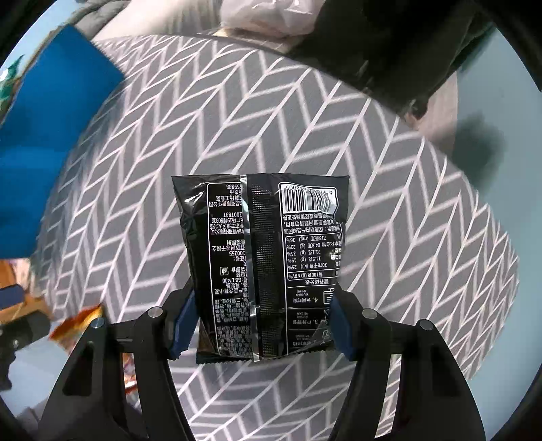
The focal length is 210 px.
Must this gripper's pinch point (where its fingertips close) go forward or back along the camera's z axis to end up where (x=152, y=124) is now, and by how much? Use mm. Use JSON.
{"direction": "forward", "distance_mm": 21}

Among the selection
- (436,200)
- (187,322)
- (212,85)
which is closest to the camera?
(187,322)

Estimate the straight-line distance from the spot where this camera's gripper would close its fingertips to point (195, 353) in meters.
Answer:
0.09

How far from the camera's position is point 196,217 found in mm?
95

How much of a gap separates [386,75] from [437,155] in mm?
296

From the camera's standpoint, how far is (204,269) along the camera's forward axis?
9.3 centimetres

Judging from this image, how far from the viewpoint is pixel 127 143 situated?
6.01 inches

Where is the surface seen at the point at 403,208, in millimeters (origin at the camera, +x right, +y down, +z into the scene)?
(101, -9, 125)

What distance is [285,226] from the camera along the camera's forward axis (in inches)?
3.77

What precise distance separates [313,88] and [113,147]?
18.7cm

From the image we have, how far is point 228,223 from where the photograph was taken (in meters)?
0.10

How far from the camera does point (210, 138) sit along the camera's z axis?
14.3cm

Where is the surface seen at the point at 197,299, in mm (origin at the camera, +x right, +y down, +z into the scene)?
(-31, 38, 92)

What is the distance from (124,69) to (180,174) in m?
0.19

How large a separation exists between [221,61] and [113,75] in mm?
126

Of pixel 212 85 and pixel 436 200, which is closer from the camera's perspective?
pixel 436 200

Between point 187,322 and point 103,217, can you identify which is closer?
point 187,322

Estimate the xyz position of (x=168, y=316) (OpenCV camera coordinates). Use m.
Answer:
(-0.038, 0.039, 0.073)

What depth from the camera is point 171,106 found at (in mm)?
149

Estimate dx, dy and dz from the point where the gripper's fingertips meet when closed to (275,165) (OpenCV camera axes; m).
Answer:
(0.007, -0.074, 0.008)

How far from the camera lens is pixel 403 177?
12.6cm

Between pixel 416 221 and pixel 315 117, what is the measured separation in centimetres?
10.7

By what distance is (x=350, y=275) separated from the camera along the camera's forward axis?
12.8 cm

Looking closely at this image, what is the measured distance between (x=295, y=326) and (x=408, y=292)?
0.321 ft

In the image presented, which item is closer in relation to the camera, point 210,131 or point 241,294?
point 241,294

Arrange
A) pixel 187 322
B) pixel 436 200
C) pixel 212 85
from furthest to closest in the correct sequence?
1. pixel 212 85
2. pixel 436 200
3. pixel 187 322

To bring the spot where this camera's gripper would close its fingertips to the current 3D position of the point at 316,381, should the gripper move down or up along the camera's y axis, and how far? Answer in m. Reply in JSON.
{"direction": "down", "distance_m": 0.090}
